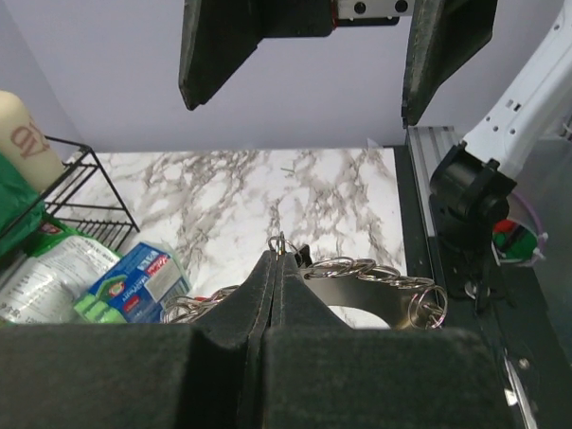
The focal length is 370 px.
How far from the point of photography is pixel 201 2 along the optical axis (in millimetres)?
147

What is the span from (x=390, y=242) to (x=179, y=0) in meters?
0.545

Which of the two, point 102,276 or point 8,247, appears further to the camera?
point 102,276

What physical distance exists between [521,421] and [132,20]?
82.5 centimetres

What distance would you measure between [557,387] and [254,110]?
658 mm

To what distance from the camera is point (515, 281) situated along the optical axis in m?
0.471

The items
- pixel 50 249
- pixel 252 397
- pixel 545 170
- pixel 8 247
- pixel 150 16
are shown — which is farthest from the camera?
pixel 150 16

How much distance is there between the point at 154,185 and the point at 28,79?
0.332 meters

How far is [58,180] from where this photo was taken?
477mm

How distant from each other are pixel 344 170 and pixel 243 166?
19.8 centimetres

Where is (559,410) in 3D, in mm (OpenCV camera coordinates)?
(274, 197, 362)

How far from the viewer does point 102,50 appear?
0.725m

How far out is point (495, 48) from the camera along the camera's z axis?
63.0 cm

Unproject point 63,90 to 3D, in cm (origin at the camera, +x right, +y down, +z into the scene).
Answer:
(-47.5, -26.6, 79.8)

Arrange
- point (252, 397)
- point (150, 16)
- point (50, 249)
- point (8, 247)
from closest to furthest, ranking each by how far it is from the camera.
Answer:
point (252, 397)
point (8, 247)
point (50, 249)
point (150, 16)

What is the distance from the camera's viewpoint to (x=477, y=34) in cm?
15.0

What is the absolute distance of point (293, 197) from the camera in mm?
649

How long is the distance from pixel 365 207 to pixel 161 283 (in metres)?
0.334

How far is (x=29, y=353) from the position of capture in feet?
0.107

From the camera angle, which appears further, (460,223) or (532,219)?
(532,219)

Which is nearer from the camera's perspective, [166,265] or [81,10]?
[166,265]

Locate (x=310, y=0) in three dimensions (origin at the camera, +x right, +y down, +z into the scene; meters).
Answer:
(0.012, -0.105, 0.180)

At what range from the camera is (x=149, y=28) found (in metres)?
0.684
